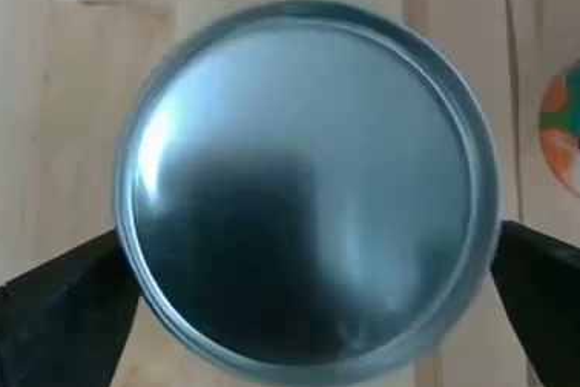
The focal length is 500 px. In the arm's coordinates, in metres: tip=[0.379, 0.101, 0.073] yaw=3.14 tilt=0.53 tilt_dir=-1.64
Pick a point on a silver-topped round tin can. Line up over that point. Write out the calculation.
Silver-topped round tin can: at (306, 191)
Going straight down, the gripper lands at: (331, 252)
Offset right in the picture ≈ -0.007 m
Offset up in the picture ≈ 0.011 m
Picture right, in the arm's axes = (cos(yaw), sin(yaw)) = (cos(3.14), sin(3.14)) = (-1.000, 0.002)
Picture up, in the arm's axes = (-sin(yaw), cos(yaw)) = (-0.002, -1.000)
Move = offset right · picture right + offset up · picture up = -0.007 · (-1.000, 0.002) + 0.011 · (-0.002, -1.000) = (0.007, -0.011) m
Target = tip + move = (0.379, 0.101) + (0.007, -0.011) = (0.386, 0.090) m
Length of the move = √(0.007² + (-0.011)²) = 0.013 m
Lined up to begin with (within 0.02 m)? 0.013 < 0.02, so yes
